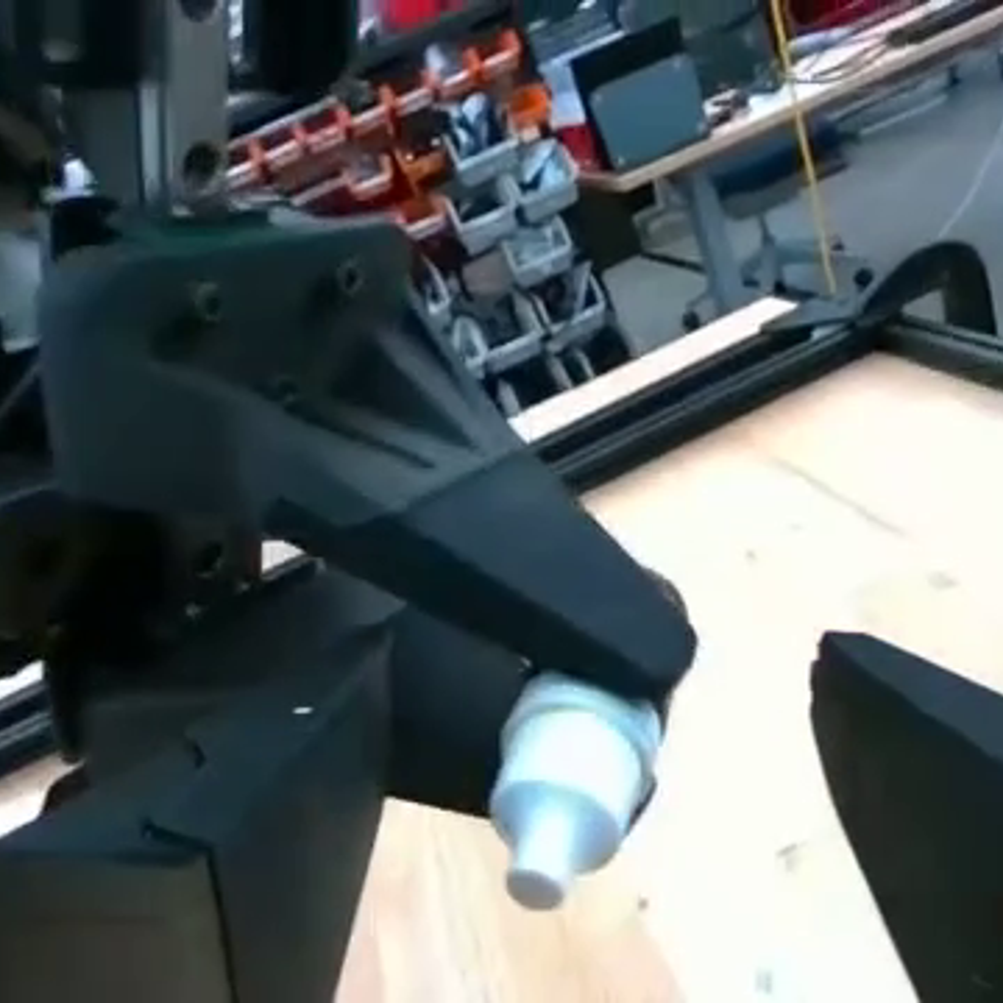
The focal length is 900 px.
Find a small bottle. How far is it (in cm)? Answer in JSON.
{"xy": [583, 734], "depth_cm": 9.9}
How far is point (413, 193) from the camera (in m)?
2.086
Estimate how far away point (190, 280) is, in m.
0.105
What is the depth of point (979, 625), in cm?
35.5
